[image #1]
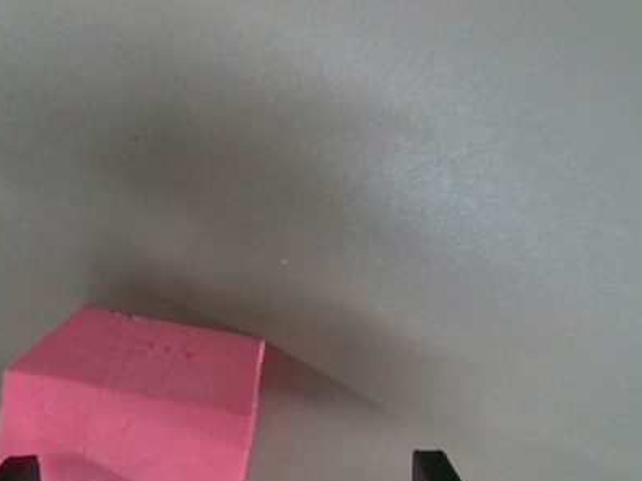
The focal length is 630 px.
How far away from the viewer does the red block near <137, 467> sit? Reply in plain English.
I'd say 0.144 meters.

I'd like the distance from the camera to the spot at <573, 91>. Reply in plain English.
It's 0.193 meters away.

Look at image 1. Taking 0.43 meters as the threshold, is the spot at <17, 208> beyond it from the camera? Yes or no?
no

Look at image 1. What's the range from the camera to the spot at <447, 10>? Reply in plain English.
Looks like 0.187 meters.

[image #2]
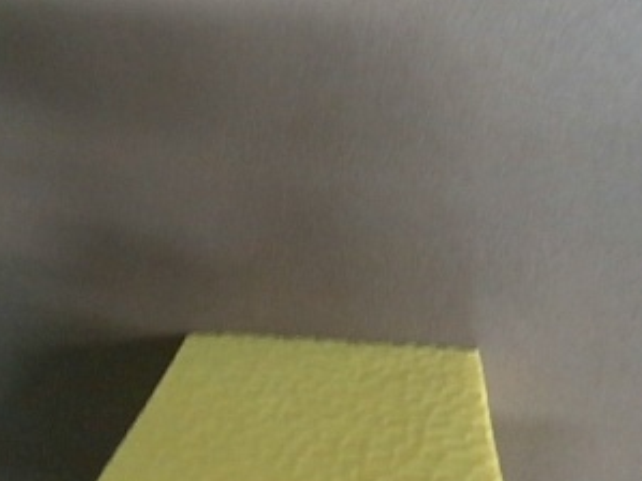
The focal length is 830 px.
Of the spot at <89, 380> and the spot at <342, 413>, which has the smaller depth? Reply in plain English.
It looks like the spot at <342, 413> is nearer.

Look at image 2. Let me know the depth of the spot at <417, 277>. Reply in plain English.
It's roughly 0.167 meters from the lens.

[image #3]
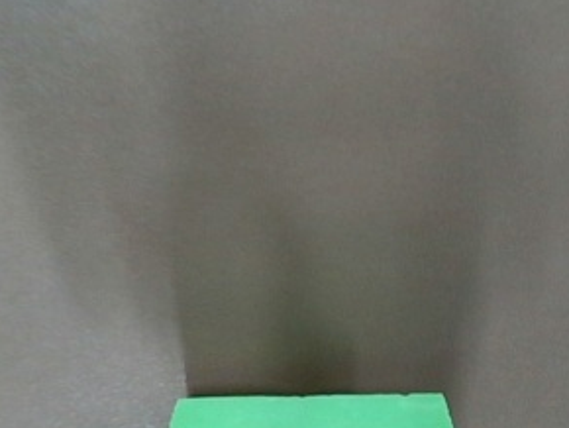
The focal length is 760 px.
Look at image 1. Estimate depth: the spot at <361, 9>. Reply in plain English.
I'd estimate 0.186 meters.

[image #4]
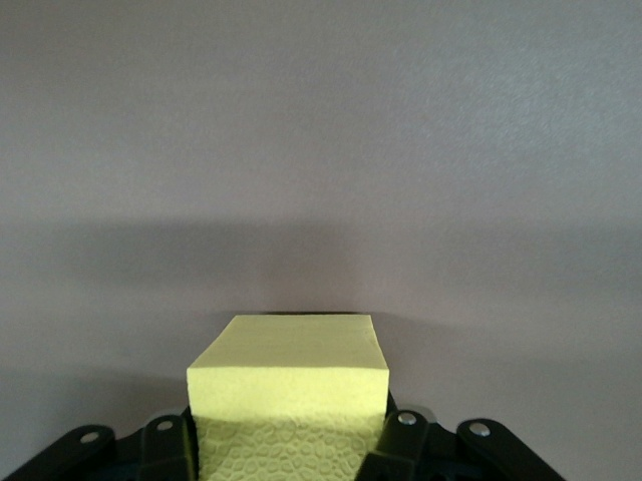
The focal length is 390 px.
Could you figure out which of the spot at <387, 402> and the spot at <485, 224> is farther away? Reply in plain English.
The spot at <485, 224> is the farther one.

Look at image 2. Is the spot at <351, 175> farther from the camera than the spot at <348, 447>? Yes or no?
yes

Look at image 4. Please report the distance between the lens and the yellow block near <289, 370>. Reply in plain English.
Estimated at 0.111 meters.

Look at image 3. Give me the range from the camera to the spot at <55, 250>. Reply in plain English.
Around 0.170 meters.

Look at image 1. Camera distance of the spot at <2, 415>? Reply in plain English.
Its depth is about 0.143 meters.

